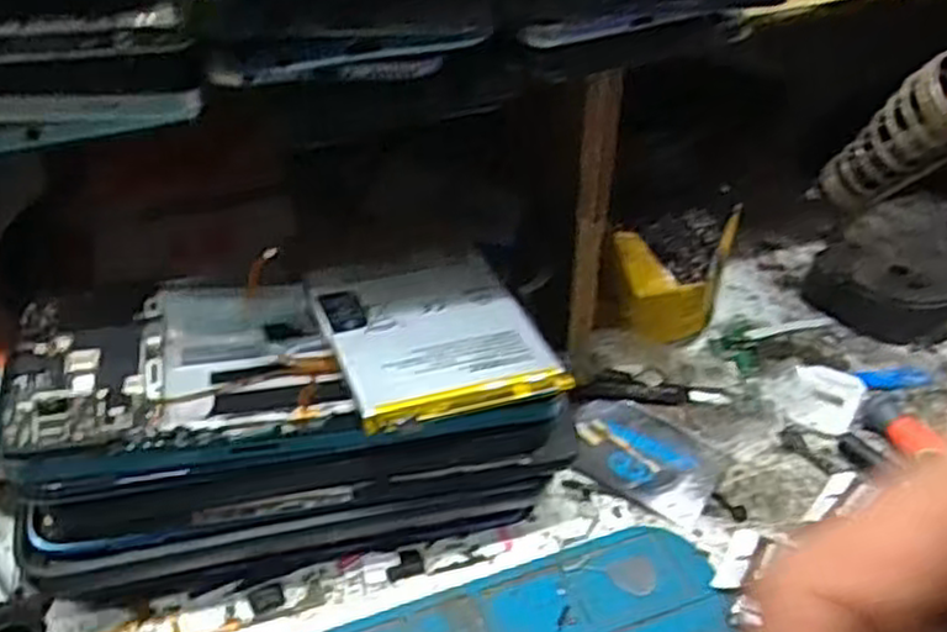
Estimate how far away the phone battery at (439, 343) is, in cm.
27.3
